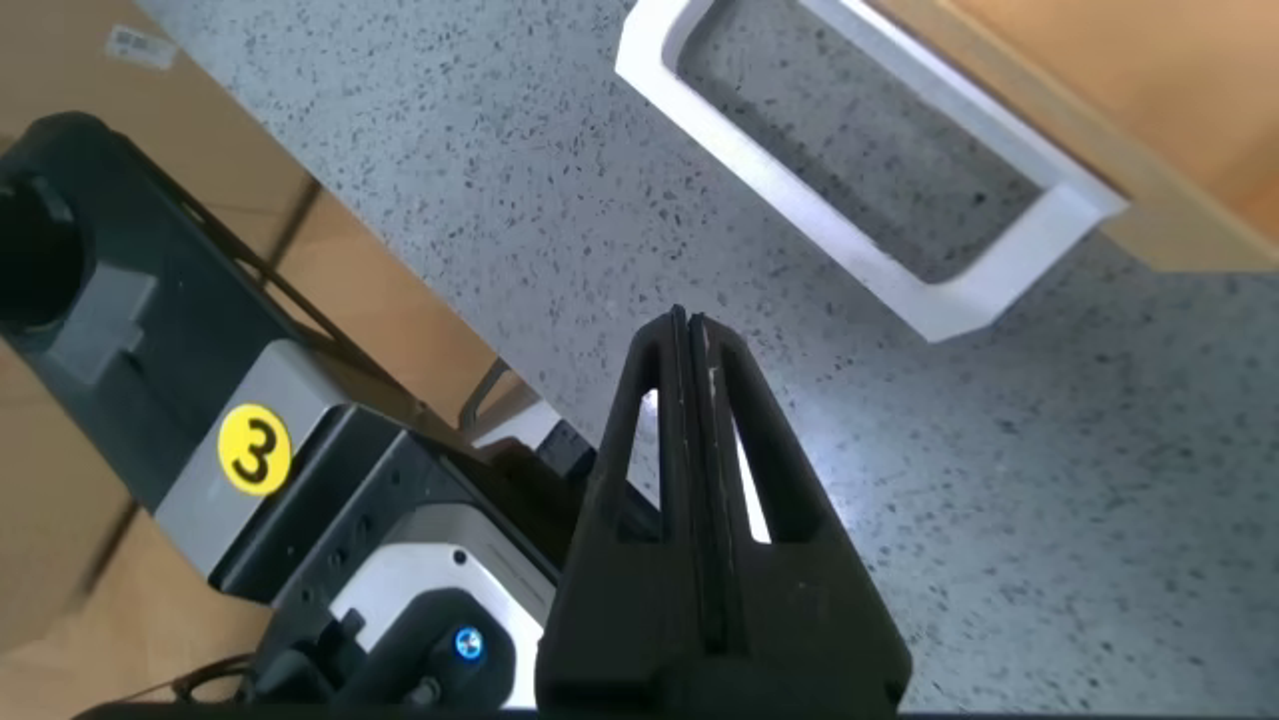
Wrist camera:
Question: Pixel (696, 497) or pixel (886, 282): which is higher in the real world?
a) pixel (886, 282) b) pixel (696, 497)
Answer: b) pixel (696, 497)

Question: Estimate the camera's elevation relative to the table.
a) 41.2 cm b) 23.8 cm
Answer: b) 23.8 cm

